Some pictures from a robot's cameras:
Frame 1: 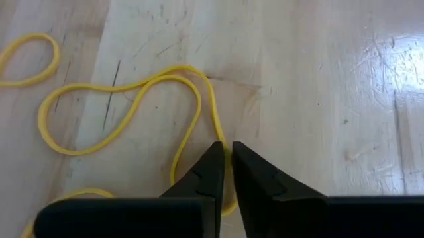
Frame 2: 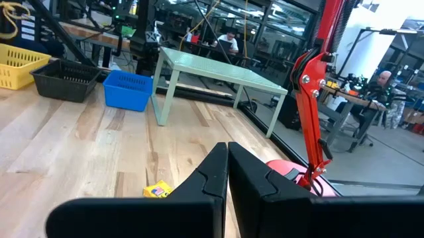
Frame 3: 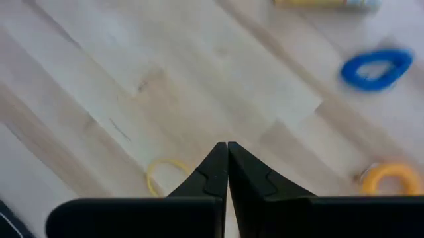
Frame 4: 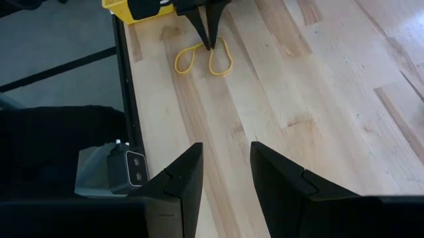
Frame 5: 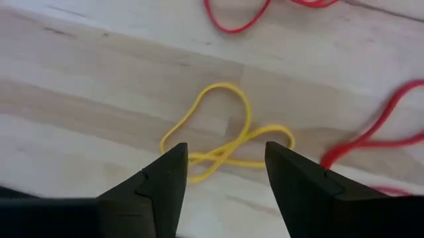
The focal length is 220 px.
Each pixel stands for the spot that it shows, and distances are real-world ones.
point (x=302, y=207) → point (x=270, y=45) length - 7.9 centimeters
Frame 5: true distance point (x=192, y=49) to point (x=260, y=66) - 3.8 centimeters
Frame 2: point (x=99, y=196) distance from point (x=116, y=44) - 145.2 centimeters
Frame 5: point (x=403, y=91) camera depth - 11.0 centimeters
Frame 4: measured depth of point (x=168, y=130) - 30.9 centimeters
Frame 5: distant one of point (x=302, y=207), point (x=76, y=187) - point (x=76, y=187)
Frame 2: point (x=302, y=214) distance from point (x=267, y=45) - 502.0 centimeters
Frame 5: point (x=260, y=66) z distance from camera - 11.6 centimeters
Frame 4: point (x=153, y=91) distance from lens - 33.5 centimeters
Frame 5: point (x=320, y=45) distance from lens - 10.8 centimeters
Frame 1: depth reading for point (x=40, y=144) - 9.5 centimeters
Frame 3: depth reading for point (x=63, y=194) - 23.6 centimeters
